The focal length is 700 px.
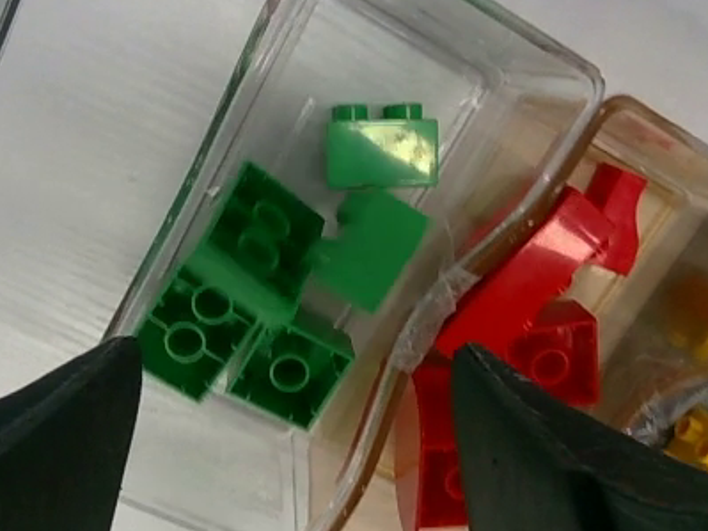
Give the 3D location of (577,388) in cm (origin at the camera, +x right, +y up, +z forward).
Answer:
(7.4, -4.1, 23.5)

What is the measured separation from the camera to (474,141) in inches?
9.11

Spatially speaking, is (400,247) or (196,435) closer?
(400,247)

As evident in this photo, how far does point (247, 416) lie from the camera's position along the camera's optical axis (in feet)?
0.836

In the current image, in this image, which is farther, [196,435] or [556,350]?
[196,435]

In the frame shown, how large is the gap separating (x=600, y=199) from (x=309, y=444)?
130mm

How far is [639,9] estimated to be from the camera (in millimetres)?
226

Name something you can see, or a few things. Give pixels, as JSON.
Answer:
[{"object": "clear box", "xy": [501, 36]}]

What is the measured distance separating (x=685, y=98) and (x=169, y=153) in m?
0.172

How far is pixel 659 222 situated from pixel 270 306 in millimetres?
141

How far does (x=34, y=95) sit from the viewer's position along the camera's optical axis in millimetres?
214

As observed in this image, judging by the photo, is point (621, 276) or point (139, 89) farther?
point (621, 276)

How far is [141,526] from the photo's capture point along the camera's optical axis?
0.266 m

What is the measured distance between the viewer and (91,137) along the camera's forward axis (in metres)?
0.219

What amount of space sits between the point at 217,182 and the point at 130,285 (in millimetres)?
48

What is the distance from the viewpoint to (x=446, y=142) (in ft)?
0.756

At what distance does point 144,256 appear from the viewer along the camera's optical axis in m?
0.231

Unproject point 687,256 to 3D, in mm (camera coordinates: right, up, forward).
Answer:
(115, 3, 245)
